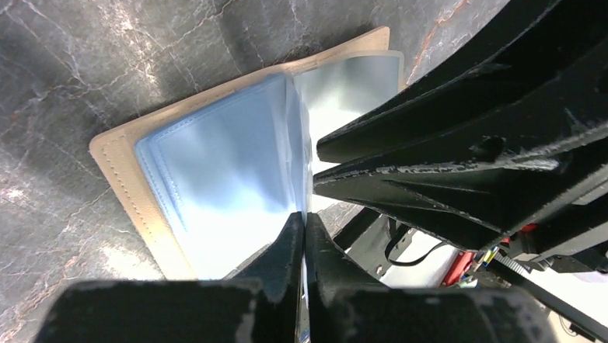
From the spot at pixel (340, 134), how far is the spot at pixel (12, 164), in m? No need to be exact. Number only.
0.12
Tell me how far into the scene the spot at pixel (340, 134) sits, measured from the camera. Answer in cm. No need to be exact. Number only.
15
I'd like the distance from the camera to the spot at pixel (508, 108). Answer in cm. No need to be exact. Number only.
10
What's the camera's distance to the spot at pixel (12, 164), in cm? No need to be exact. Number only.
11
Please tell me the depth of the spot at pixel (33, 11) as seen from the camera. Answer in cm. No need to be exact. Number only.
9
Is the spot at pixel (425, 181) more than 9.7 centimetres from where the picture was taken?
yep
